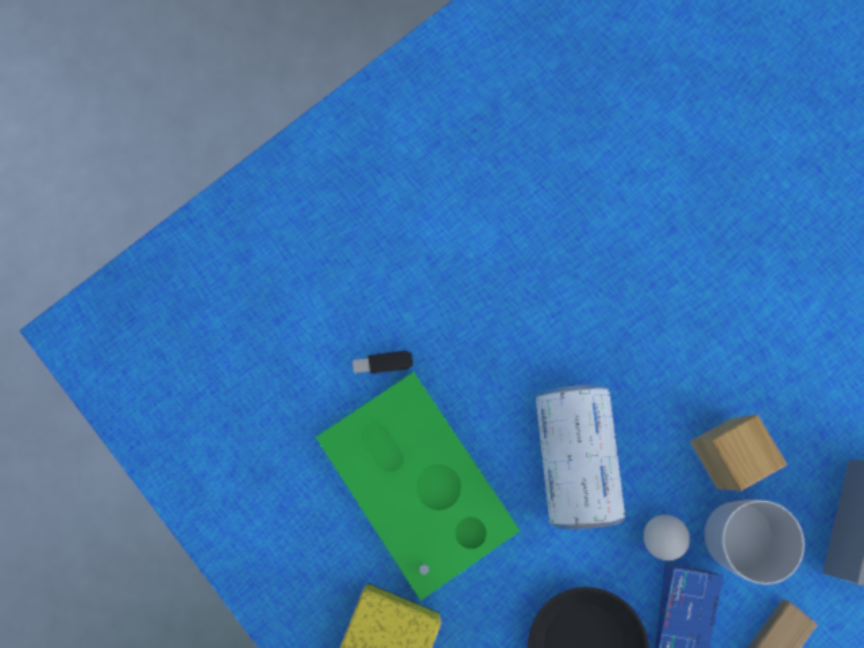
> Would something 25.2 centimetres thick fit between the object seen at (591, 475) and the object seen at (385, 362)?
no
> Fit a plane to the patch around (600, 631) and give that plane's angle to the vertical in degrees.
90
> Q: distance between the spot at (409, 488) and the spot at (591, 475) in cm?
16.7
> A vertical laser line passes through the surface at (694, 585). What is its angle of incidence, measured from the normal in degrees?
14
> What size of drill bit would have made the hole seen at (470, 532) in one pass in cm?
2.8
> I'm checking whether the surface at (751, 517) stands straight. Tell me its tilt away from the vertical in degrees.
89
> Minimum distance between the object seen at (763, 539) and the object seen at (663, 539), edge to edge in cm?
1.9
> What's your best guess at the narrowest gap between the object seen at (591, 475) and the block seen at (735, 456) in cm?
7.7
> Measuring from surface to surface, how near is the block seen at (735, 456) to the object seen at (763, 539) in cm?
1.2
